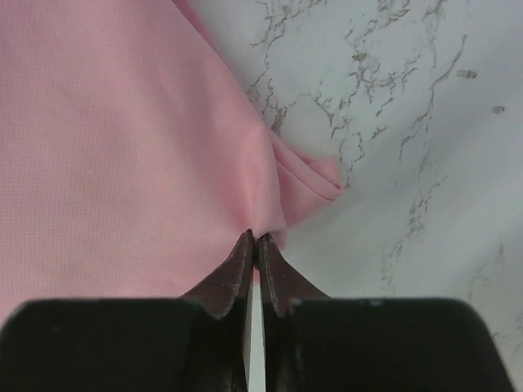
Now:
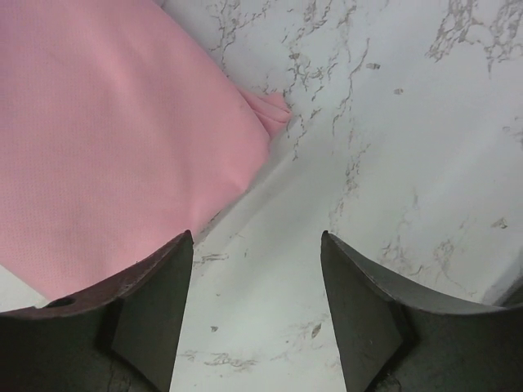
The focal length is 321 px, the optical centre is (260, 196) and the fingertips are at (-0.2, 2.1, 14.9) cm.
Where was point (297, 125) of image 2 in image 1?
[354, 145]
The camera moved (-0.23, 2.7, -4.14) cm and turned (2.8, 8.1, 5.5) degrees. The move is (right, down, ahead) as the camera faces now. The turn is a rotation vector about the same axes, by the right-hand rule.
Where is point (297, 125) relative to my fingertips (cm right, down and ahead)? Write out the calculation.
Match in image 1: (354, 145)
Lens distortion: small
Corrected for the turn = (354, 145) rotated by (-2.8, -8.1, -5.5) degrees = (302, 156)
Parallax in y = 156 - 125 = 31 px
Pixels from centre = 156 - 196 = -40 px
Depth = (focal length * move down - pixels from centre * move ahead) / parallax = (321 * 2.7 - (-40) * (-4.14)) / 31 = (866.7 - 165.6) / 31 = 701.1 / 31 = 22.6 cm
Right of the camera = (x - centre x) * depth / focal length = (297 - 260) * 22.6 / 321 = 2.6 cm
Down from the camera = (y - centre y) * depth / focal length = (125 - 196) * 22.6 / 321 = -5.0 cm
From the fingertips = (right, down, depth) - fingertips = (2.6, -5.0, 22.6) - (-0.2, 2.1, 14.9) = (2.8, -7.1, 7.7) cm
Between the fingers? no
